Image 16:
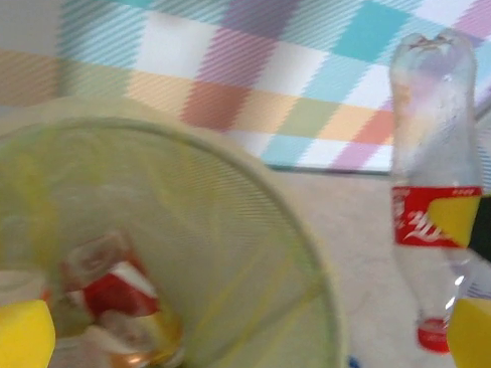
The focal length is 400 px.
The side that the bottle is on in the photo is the right.
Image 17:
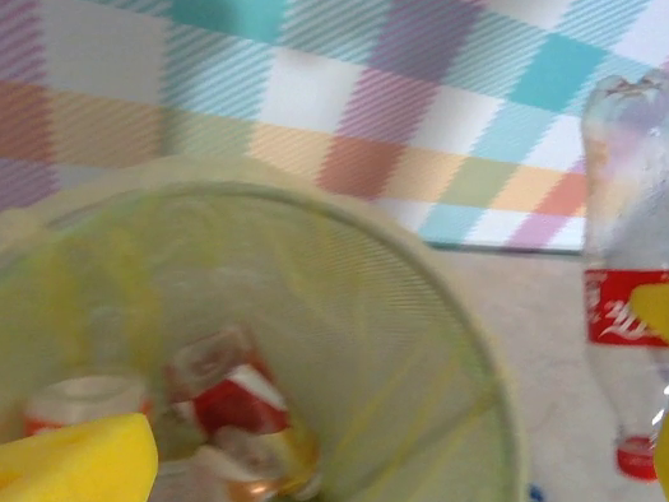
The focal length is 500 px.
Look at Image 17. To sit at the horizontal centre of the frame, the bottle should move left.
